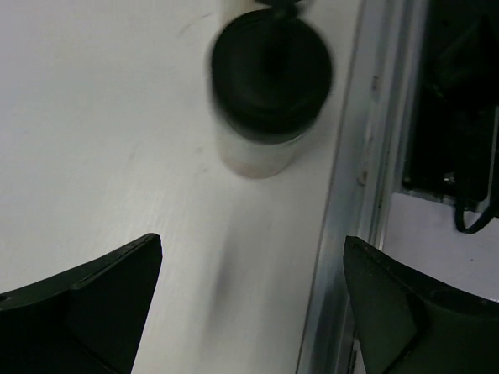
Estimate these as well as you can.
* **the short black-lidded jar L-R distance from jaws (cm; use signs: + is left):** -0.9
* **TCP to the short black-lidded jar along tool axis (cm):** 6.3
